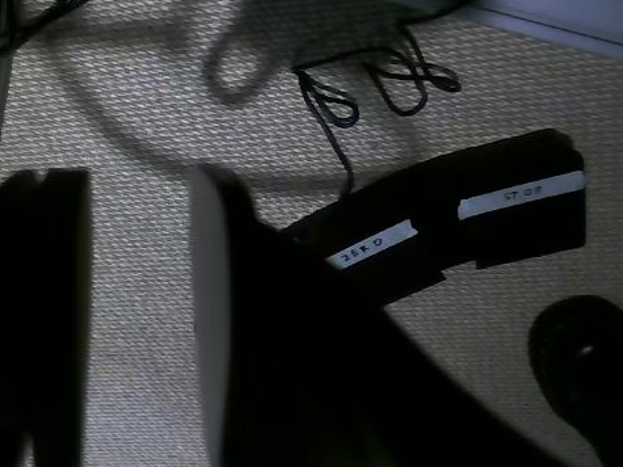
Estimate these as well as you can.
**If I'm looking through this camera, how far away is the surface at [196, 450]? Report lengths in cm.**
approx. 81.9 cm

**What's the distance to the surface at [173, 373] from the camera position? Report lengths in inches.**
approx. 29.7 in

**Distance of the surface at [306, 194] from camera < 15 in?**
no

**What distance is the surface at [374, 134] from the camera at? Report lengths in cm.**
approx. 63.0 cm

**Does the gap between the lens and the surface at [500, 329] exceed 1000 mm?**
no

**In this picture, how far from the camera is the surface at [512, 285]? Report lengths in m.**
approx. 0.720 m

